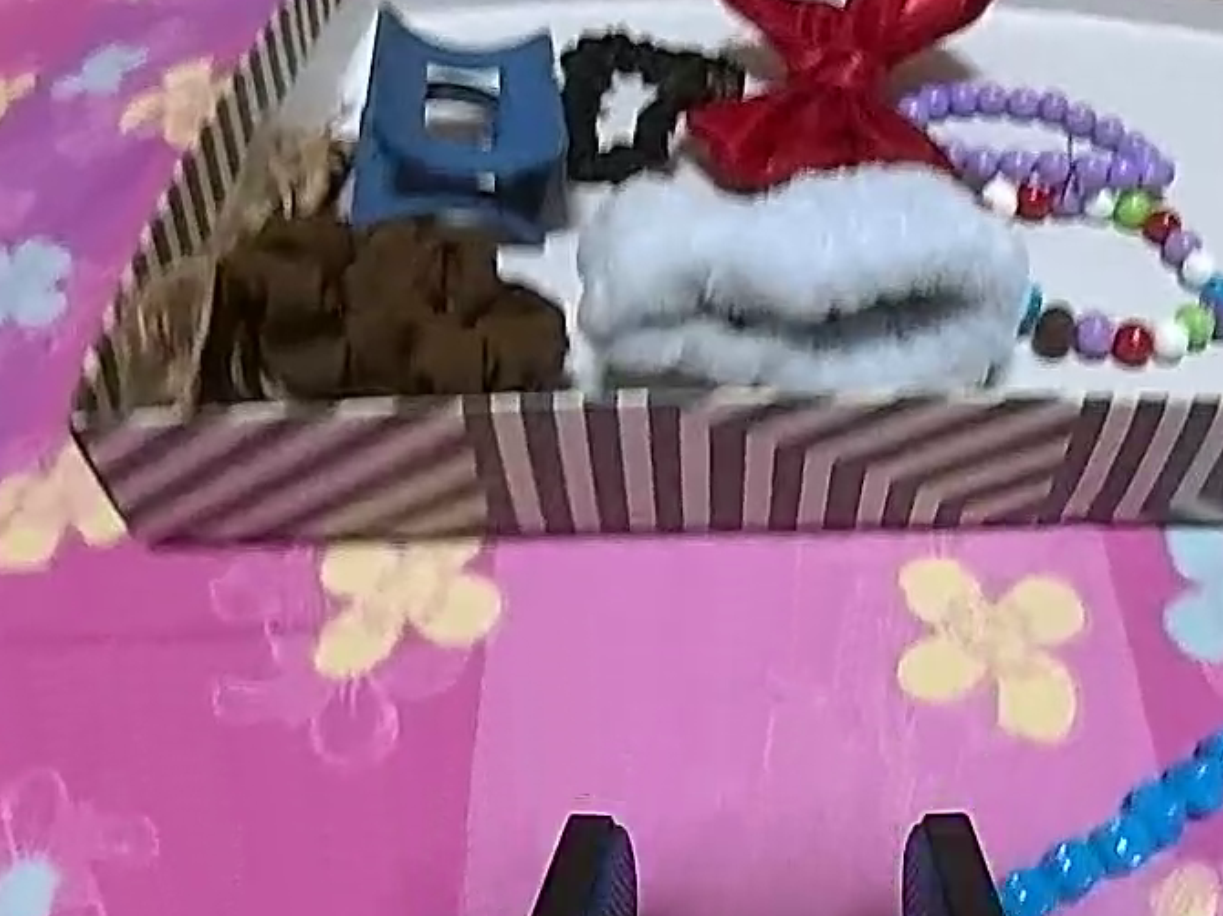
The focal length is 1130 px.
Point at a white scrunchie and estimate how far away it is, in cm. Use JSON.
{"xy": [867, 276], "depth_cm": 20.0}
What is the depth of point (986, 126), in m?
0.297
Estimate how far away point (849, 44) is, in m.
0.283
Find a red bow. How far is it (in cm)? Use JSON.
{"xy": [827, 112], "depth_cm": 26.8}
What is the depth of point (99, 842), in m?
0.167
